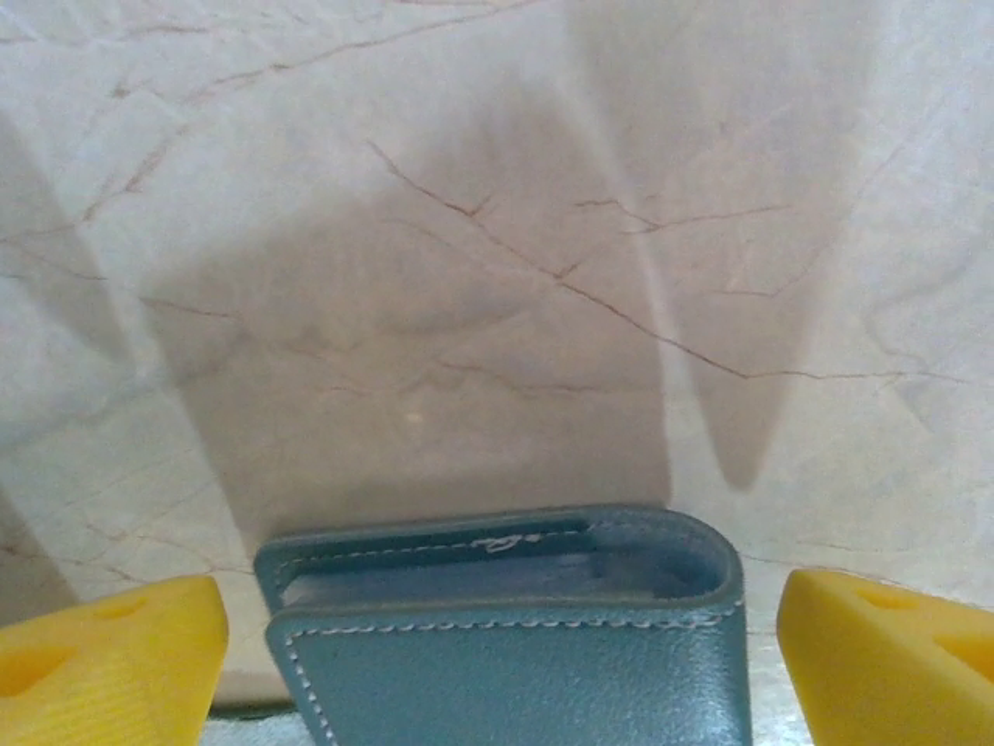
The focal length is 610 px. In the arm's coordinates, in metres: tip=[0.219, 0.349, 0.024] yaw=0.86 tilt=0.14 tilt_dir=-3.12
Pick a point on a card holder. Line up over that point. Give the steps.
Card holder: at (584, 625)
Spot straight below the gripper: (499, 605)
Offset right in the image ≈ 0.012 m
Offset up in the image ≈ 0.005 m, ignoring height (the point only appears below the landing spot because of the viewpoint)
Image right, in the arm's axes = (cos(yaw), sin(yaw)) = (cos(0.86), sin(0.86)) = (0.652, 0.758)
Image up, in the arm's axes = (-sin(yaw), cos(yaw)) = (-0.758, 0.652)
Move = offset right · image right + offset up · image up = 0.012 · (0.652, 0.758) + 0.005 · (-0.758, 0.652) = (0.004, 0.012) m
Target = tip + move = (0.219, 0.349) + (0.004, 0.012) = (0.223, 0.361) m
Length of the move = √(0.004² + 0.012²) = 0.013 m
Lined up before moving (within 0.02 m)? 0.013 < 0.02, so yes
